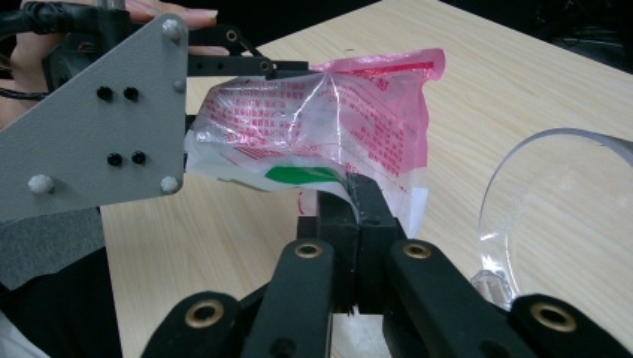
Need depth of point (199, 215) from the camera. Give it in cm.

31.8

Depth check: is point (353, 282) in front of point (557, 243) from the camera's point of view? Reply YES or NO.

YES

Compare point (63, 221) with point (144, 90): which one is closer to the camera?

point (144, 90)

In the actual world, point (479, 167) is how far from point (96, 111)? Give it in cm.

31.8

I'd like the distance from the camera to point (479, 167). Give it in cm.

31.8

